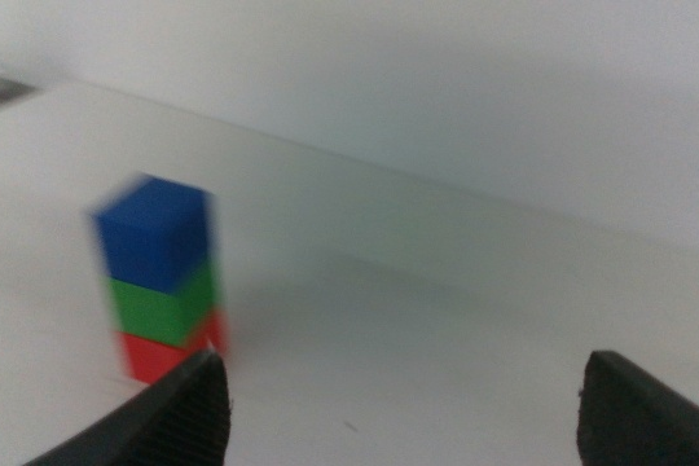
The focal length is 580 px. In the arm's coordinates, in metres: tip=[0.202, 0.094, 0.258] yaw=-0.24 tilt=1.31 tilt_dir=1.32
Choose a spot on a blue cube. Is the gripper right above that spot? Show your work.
Blue cube: at (150, 224)
Where the gripper would land: below the picture
Error right in the picture ≈ -0.127 m
Error up in the picture ≈ 0.189 m
Picture right, in the arm's axes = (cos(yaw), sin(yaw)) = (cos(-0.24), sin(-0.24)) = (0.971, -0.238)
Picture up, in the arm's axes = (-sin(yaw), cos(yaw)) = (0.238, 0.971)
Move = error right × picture right + error up × picture up = -0.127 × (0.971, -0.238) + 0.189 × (0.238, 0.971) = (-0.078, 0.214) m
New position = tip + move = (0.202, 0.094) + (-0.078, 0.214) = (0.124, 0.308) m
Distance to move = √((-0.078)² + 0.214²) = 0.228 m
Lined up (within 0.02 m)? 0.228 ≥ 0.02, so no
